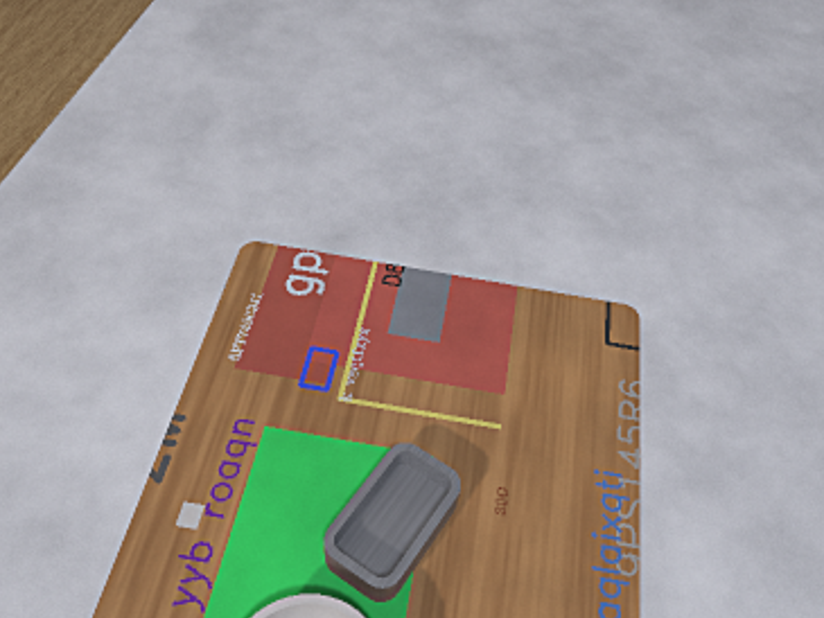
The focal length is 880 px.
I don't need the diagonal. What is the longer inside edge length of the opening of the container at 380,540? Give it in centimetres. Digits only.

6

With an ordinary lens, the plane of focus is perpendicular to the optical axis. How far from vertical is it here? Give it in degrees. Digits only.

54

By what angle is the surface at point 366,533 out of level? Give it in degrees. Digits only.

1

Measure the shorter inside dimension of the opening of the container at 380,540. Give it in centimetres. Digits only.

3

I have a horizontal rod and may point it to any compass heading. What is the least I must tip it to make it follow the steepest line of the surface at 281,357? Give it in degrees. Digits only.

0

